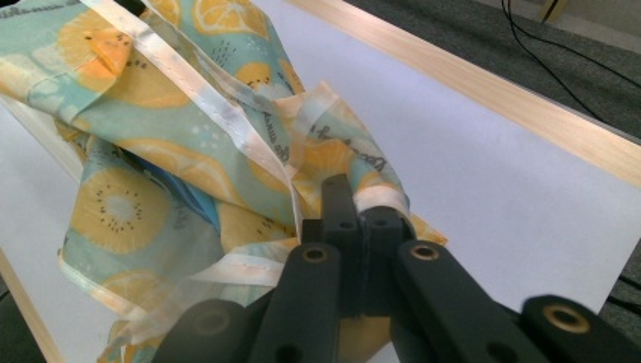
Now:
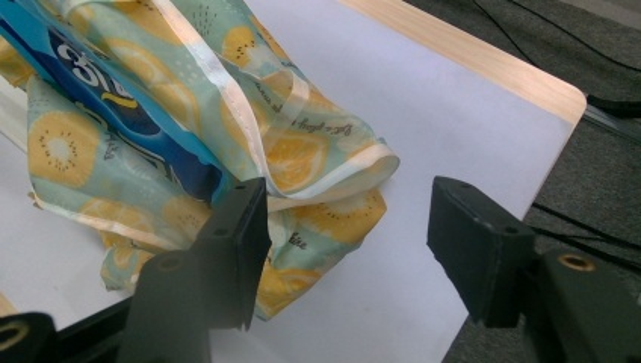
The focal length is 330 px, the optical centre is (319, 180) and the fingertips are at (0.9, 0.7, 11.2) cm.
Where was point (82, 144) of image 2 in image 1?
[150, 207]
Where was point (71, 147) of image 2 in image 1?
[136, 209]
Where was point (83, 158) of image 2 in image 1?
[148, 222]
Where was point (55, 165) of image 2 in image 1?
[108, 224]
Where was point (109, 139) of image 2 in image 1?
[179, 207]
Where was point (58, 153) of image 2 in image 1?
[116, 212]
